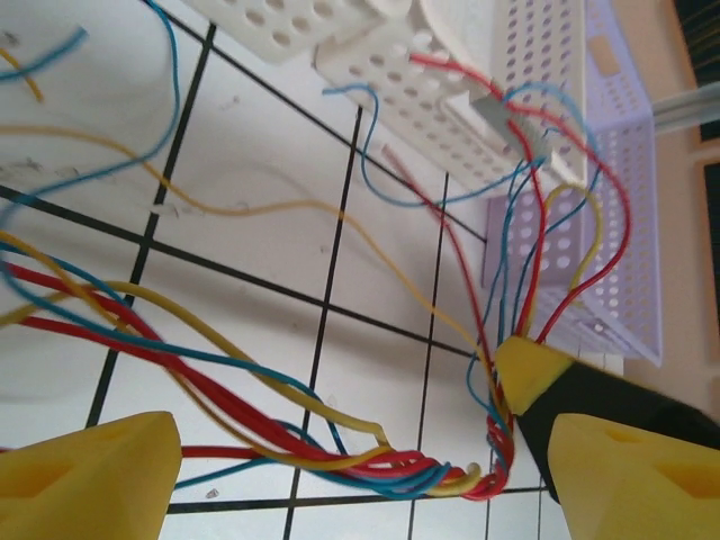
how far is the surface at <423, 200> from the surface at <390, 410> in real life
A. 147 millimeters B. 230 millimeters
A

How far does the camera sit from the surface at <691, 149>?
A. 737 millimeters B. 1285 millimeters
A

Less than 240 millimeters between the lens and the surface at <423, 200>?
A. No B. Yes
A

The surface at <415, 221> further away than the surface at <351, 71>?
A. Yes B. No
A

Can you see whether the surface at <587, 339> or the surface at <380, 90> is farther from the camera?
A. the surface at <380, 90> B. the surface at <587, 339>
B

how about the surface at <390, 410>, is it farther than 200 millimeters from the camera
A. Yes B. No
A

